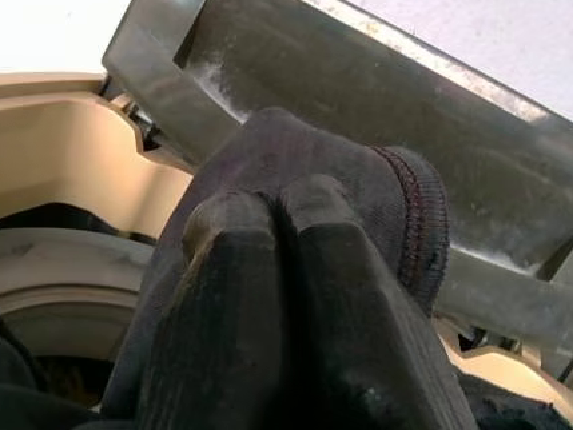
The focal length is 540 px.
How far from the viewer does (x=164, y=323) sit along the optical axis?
65mm

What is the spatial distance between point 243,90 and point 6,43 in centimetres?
36.3

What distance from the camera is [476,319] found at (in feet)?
1.35

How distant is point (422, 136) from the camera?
427 millimetres

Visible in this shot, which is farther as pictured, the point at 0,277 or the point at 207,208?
the point at 0,277

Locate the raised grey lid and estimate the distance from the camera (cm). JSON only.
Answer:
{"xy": [370, 106], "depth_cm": 42.8}

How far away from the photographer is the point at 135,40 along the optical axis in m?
0.42

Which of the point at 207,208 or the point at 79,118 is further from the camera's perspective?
the point at 79,118

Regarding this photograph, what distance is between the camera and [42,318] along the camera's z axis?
1.325 feet

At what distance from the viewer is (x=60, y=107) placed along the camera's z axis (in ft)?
1.26

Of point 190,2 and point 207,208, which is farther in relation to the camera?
point 190,2

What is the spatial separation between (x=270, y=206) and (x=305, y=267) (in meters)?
0.03

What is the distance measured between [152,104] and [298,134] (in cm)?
33.3

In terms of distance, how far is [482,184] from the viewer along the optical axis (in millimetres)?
426

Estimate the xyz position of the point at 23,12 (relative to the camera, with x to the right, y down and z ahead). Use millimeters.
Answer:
(-311, -239, 597)

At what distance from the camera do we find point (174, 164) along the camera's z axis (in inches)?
17.23

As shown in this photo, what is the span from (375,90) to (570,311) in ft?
0.69

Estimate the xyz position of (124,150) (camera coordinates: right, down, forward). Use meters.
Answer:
(-0.131, -0.052, 0.425)
